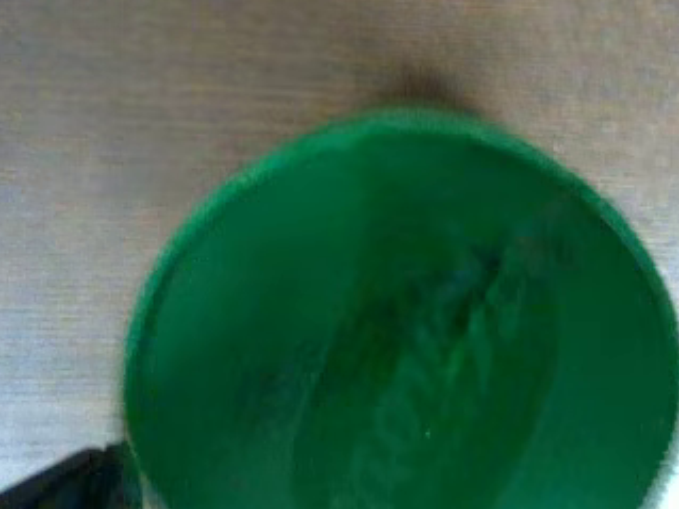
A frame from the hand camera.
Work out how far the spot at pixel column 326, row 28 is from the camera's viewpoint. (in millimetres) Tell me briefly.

Close to 152 mm.

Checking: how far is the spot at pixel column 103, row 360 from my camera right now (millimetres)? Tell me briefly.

Roughly 174 mm.

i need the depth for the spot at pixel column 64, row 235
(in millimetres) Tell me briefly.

168 mm from the camera.

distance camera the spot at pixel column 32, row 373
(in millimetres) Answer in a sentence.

It's roughly 176 mm from the lens.

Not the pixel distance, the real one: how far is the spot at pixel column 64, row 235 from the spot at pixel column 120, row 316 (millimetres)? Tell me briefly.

22 mm

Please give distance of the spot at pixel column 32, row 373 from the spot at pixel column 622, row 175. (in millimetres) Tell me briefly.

Somewhere around 146 mm.

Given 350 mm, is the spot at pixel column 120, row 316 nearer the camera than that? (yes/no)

yes

